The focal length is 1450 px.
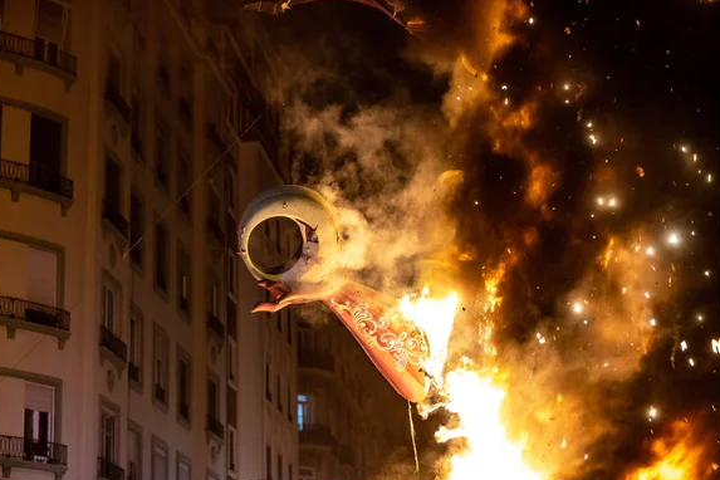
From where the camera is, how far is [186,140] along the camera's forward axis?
112ft

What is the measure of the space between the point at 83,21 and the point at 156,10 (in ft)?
13.3

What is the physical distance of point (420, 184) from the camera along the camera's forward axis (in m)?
21.7

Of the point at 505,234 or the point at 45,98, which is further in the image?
the point at 45,98

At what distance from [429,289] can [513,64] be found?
10.3 feet

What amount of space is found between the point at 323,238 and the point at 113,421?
397 inches

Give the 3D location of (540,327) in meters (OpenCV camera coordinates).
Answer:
(2.27, 1.09, 18.14)

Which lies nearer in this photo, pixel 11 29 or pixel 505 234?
pixel 505 234

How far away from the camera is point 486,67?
18957 millimetres

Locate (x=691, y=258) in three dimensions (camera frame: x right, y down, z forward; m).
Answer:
(3.95, 0.22, 17.27)

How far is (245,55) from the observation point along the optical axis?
127 ft

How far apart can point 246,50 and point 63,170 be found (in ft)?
40.7

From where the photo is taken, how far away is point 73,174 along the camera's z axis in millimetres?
27135

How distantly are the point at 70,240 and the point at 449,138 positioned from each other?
30.5 feet

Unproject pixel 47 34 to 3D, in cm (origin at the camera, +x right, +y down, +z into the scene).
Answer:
(-595, -391, 2754)

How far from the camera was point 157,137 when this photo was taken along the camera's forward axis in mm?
31918

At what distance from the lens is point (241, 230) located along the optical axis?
19.0 metres

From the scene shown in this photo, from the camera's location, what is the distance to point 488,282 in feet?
61.4

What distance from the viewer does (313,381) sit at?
45.9 meters

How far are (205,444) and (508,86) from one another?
55.6 feet

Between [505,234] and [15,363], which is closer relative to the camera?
[505,234]
